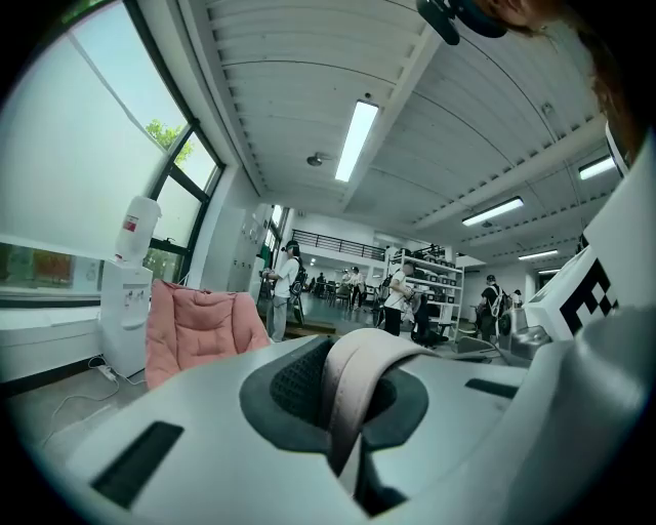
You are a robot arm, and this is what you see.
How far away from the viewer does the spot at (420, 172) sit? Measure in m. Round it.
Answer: Close to 2.03 m.
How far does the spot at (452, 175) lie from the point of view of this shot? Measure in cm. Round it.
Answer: 185 cm, roughly.
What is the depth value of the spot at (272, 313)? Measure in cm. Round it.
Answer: It's about 232 cm away.
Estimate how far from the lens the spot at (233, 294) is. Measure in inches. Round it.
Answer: That's 39 in.
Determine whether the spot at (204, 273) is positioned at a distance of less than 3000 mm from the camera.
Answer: yes
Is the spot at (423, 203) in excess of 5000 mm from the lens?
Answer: no
